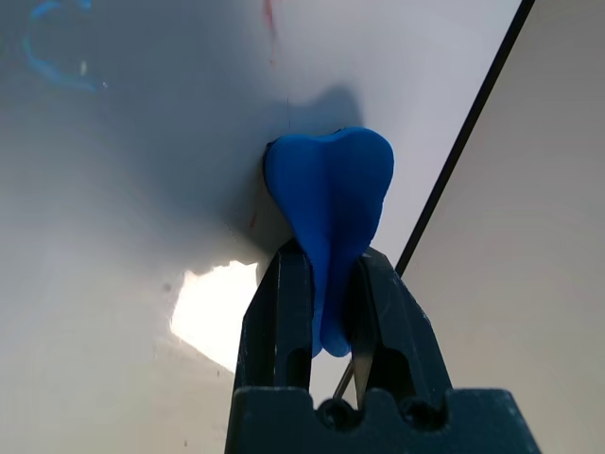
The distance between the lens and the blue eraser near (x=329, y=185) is 10.4 cm.
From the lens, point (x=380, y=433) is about 6.1 cm away.
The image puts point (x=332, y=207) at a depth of 10.6 cm.
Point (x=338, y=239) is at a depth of 10.8 cm.
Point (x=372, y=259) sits 10.7 cm from the camera.
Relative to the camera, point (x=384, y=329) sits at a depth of 8.5 cm.
